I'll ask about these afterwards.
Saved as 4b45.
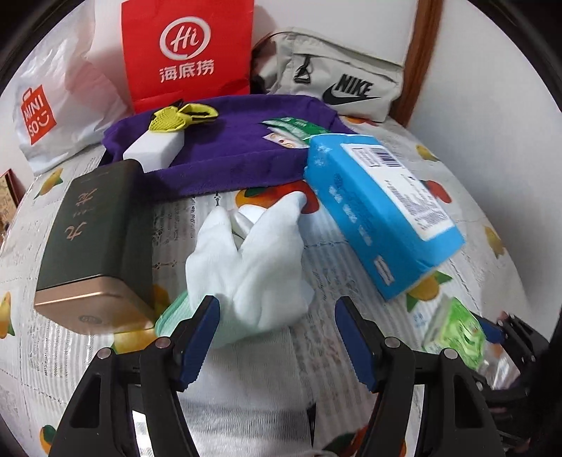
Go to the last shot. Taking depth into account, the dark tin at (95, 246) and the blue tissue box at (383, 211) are 183 mm apart.
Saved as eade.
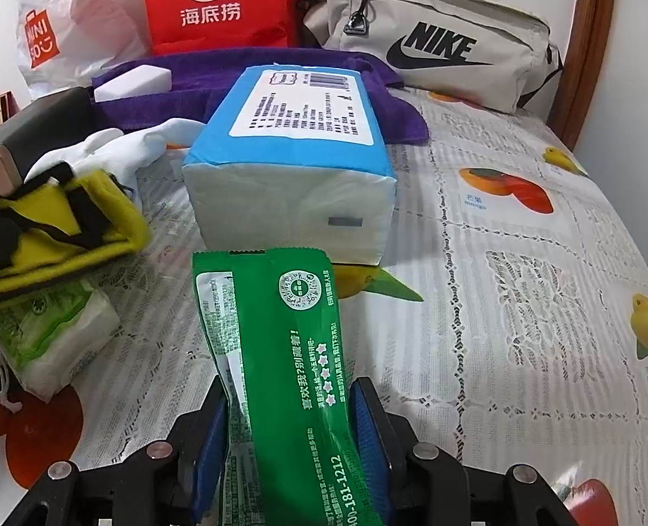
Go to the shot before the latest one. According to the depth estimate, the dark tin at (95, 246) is 89 mm from the camera.
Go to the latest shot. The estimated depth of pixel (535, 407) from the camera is 120 mm.
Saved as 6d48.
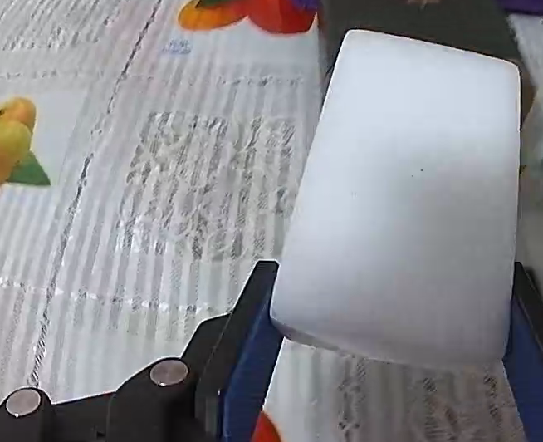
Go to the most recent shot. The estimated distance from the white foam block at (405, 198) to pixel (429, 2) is 117 mm.
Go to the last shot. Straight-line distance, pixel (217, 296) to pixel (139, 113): 105 mm.
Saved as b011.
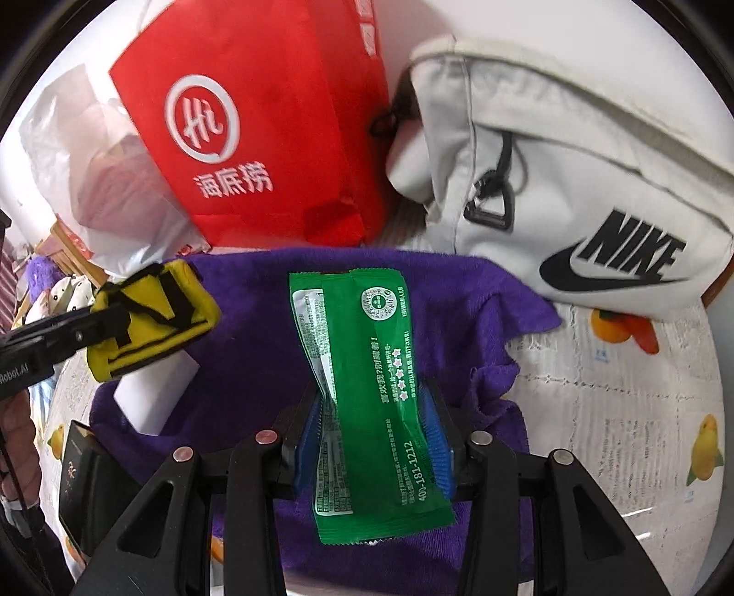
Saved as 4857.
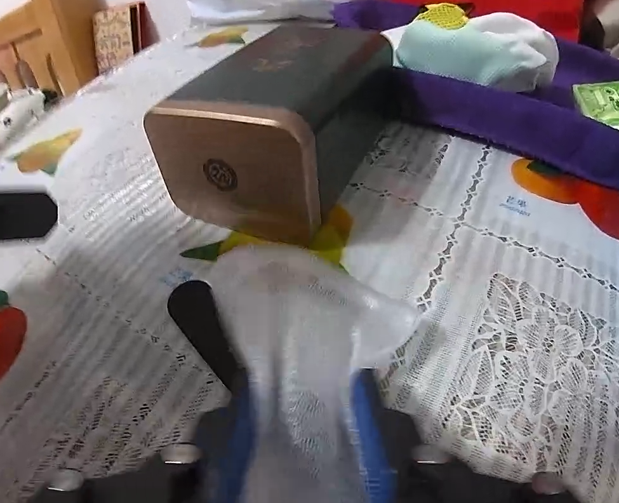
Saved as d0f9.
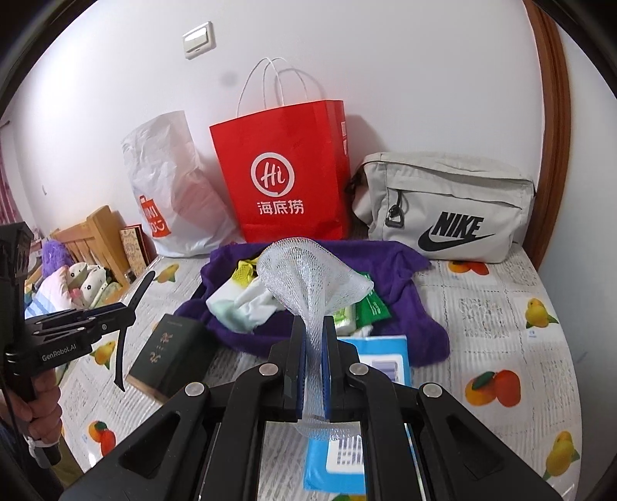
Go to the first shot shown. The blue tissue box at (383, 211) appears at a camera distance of 137 mm.
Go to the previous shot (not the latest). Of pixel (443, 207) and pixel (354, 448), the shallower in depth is pixel (354, 448).
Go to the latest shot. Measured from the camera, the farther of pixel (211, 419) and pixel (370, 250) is pixel (370, 250).
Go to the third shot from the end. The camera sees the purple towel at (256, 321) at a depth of 222 mm.
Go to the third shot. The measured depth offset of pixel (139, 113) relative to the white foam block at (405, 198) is 137 mm.
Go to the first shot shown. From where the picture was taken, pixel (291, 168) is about 210 mm away.
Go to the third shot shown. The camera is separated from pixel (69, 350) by 188 mm.
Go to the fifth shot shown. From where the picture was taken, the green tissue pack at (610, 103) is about 200 mm away.
